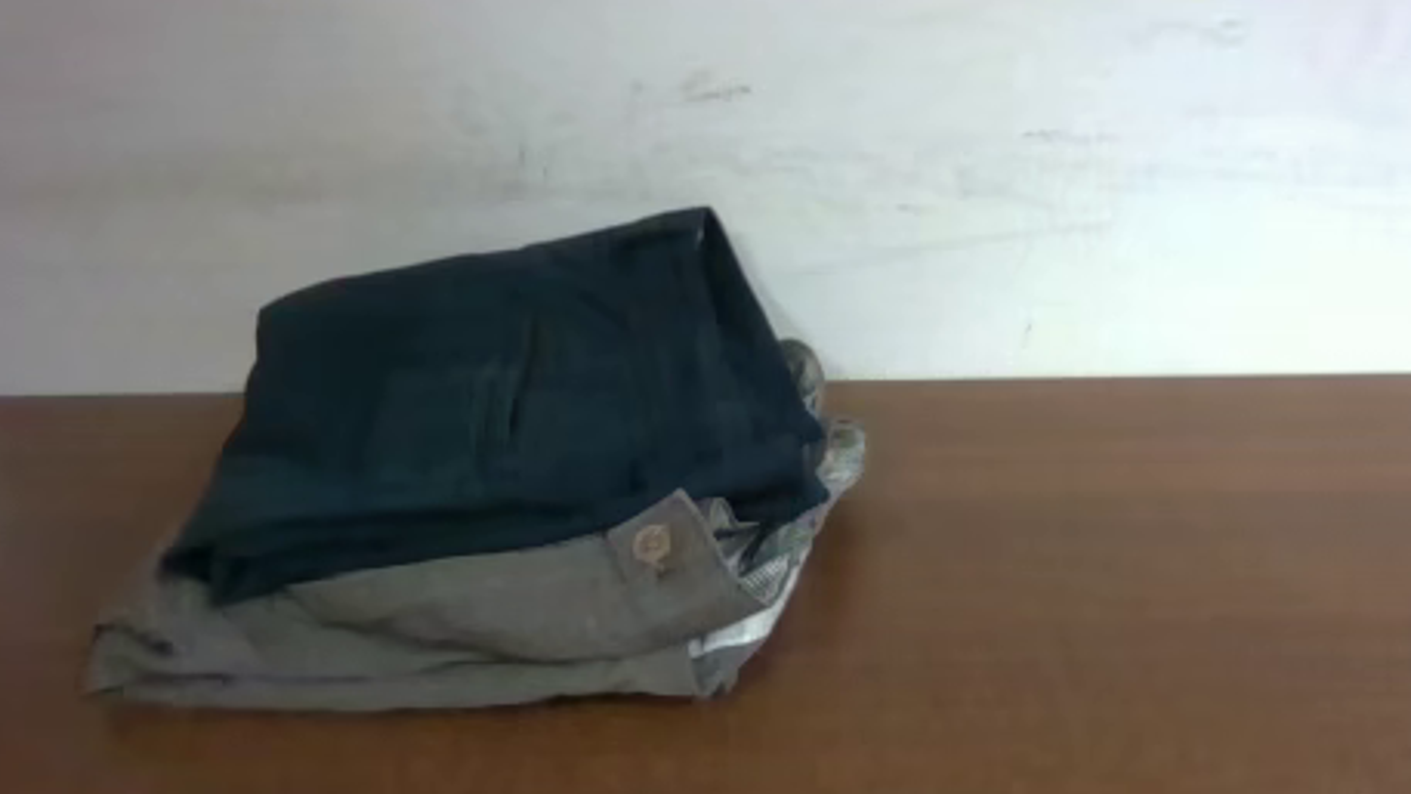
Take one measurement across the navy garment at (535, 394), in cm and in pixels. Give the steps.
Actual size: about 24.5 cm
Endpoints: (228, 439), (781, 359)
Size in pixels = sqrt((781 - 228)^2 + (439 - 359)^2) = 559 px
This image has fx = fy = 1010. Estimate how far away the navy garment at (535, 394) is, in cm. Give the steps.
Depth = focal length * actual size / size in pixels = 1010 * 24.5 / 559 = 44.3 cm
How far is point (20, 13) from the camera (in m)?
0.513
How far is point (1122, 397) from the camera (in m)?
0.599
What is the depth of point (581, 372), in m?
0.468
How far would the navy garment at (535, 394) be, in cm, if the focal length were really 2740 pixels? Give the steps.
Depth = focal length * actual size / size in pixels = 2740 * 24.5 / 559 = 120.1 cm
